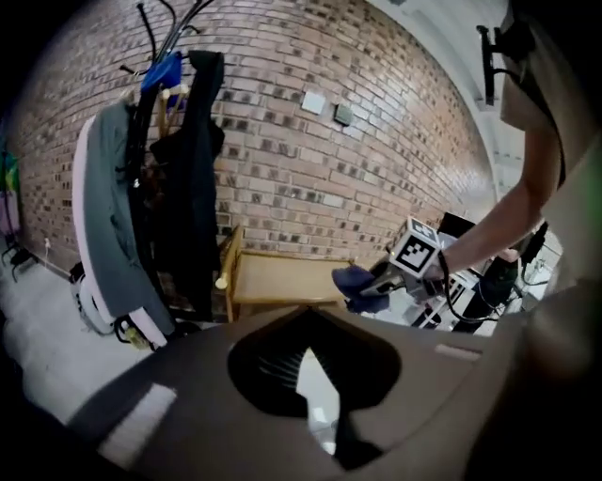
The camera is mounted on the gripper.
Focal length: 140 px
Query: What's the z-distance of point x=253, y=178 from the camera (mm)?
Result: 582 mm
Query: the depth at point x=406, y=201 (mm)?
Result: 871 mm
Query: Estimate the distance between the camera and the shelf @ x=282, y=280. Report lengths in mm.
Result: 577 mm
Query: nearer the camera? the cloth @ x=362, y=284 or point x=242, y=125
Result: the cloth @ x=362, y=284
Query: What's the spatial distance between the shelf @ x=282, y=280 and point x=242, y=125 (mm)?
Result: 674 mm
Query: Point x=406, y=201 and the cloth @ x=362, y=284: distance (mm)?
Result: 926 mm
